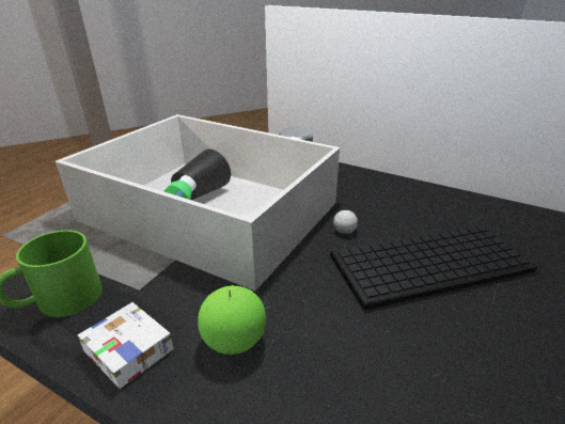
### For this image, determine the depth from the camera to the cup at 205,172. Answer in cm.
77.6 cm

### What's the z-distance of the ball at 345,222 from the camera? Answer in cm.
68.4 cm

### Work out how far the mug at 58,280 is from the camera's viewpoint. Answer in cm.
51.7 cm

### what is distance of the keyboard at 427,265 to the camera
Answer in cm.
60.5 cm

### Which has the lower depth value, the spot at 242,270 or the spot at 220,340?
the spot at 220,340

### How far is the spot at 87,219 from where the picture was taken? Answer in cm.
73.1 cm

